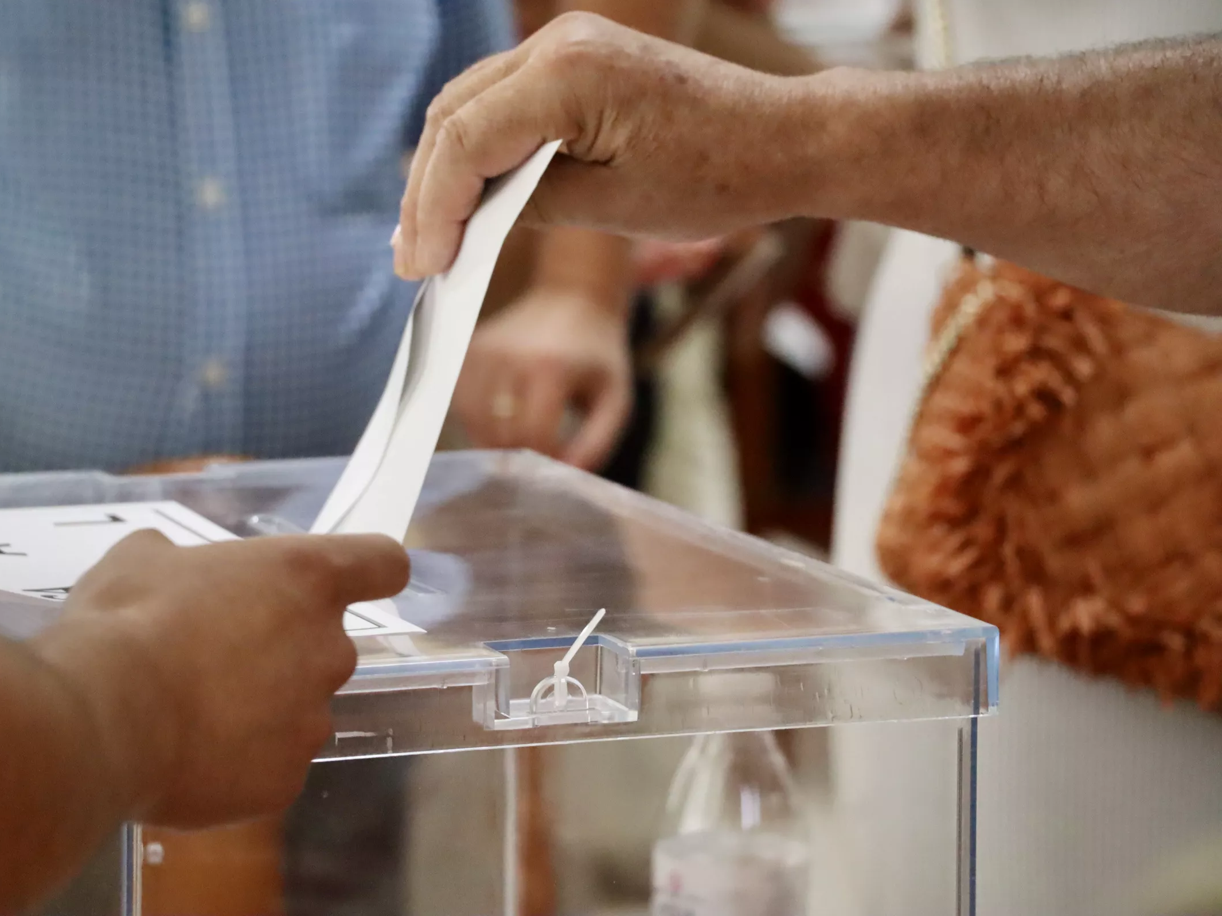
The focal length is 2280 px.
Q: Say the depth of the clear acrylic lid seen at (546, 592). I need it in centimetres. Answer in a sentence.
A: The z-distance from the camera to the clear acrylic lid seen at (546, 592) is 98.5 cm.
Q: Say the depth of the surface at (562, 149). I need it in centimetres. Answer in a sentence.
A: The z-distance from the camera to the surface at (562, 149) is 101.5 cm.
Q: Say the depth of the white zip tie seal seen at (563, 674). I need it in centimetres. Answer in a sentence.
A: The z-distance from the camera to the white zip tie seal seen at (563, 674) is 88.6 cm.
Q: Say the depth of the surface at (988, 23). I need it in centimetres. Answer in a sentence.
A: The z-distance from the camera to the surface at (988, 23) is 120.8 cm.
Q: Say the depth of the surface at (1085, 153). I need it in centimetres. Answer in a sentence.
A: The z-distance from the camera to the surface at (1085, 153) is 97.2 cm.
